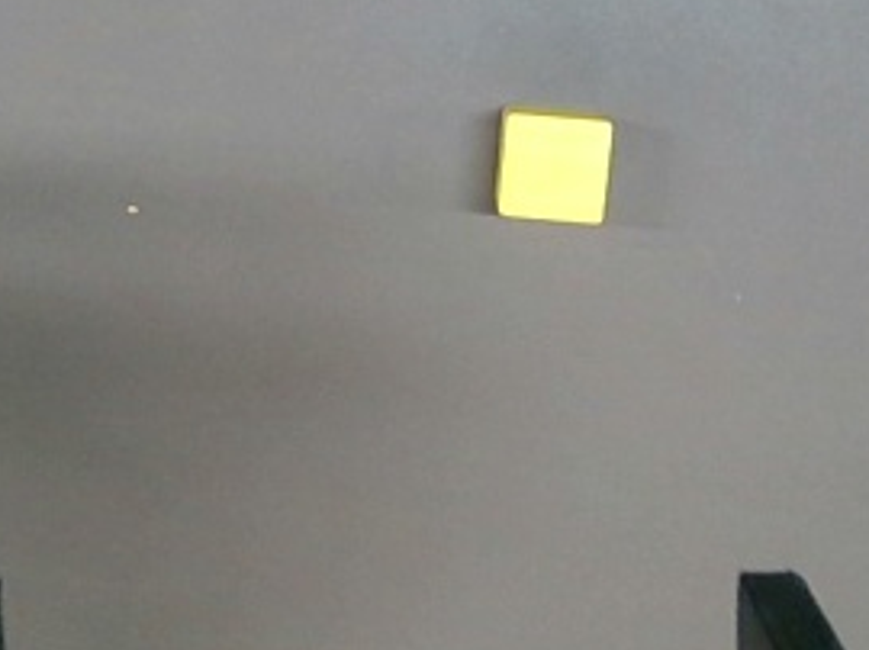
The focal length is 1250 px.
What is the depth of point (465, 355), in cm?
64.3
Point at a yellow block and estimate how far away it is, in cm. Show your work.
Pixel: (551, 156)
Edge pixels: (501, 161), (610, 172)
Span in pixels = √((610 - 501)² + (172 - 161)²) = 110 px
Actual span ≈ 5.1 cm
Depth = focal length × actual span / span in pixels = 1250 × 5.1 / 110 = 58.0 cm
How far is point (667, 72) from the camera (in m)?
0.628
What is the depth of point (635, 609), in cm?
65.7
